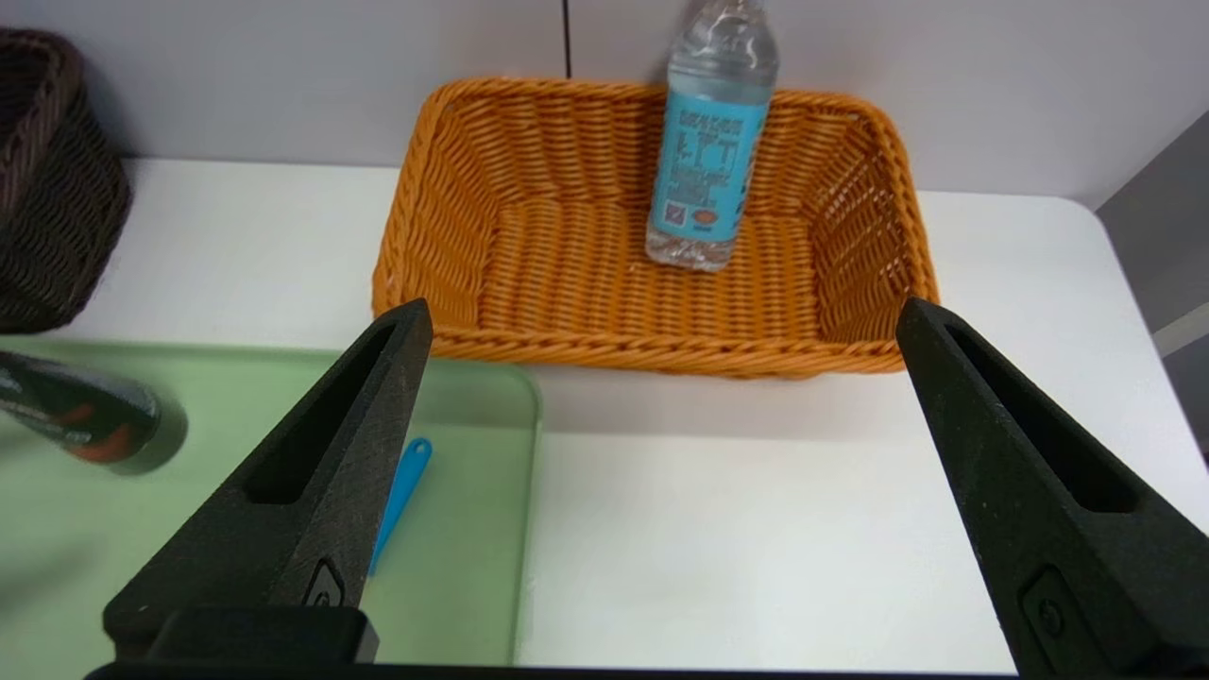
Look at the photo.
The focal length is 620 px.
Counting pixel columns from the left edge, does the blue handle come after the middle column? Answer in JSON. Answer: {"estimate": "no"}
Hooking the blue handle and towing it leftward across the picture would take it which way, toward the centre or away from the centre? Answer in JSON. Answer: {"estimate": "away from the centre"}
